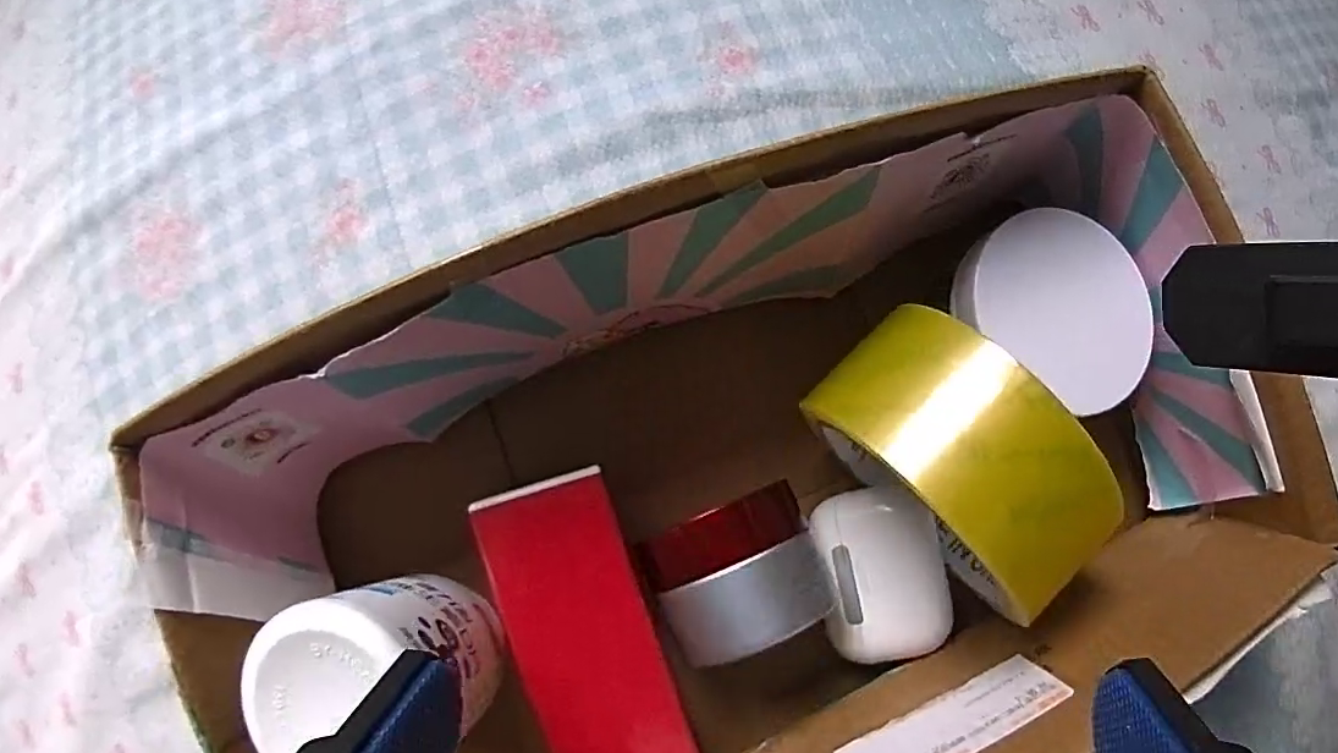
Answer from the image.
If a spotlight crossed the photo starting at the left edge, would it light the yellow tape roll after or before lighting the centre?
after
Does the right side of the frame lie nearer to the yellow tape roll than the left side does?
yes
